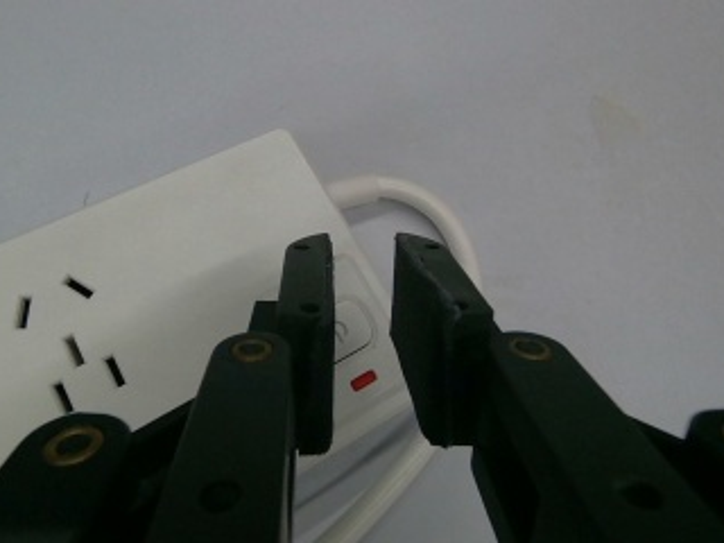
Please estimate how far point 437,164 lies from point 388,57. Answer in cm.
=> 4.7 centimeters
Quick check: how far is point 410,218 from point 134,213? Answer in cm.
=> 8.8 centimeters
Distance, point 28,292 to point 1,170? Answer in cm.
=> 6.0 centimeters
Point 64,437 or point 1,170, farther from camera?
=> Point 1,170
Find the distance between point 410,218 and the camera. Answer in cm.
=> 17.0 centimeters
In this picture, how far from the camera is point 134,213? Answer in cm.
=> 12.7 centimeters
